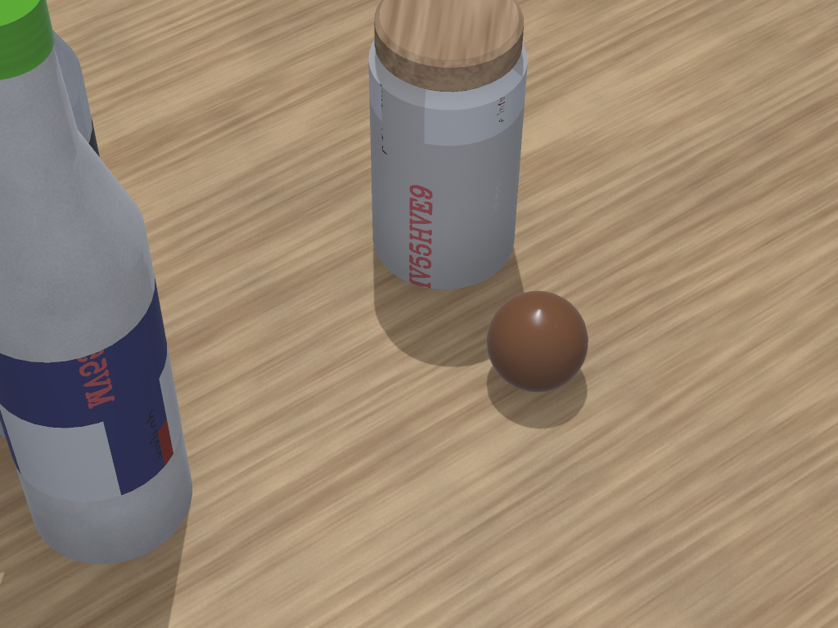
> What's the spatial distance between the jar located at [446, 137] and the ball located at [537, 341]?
8.4cm.
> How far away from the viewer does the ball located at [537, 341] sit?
58.2cm.
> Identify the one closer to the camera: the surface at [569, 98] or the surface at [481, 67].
The surface at [481, 67].
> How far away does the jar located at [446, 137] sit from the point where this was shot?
57.6cm.
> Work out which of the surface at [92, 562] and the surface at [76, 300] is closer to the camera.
The surface at [76, 300].
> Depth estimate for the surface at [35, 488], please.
53.1cm.
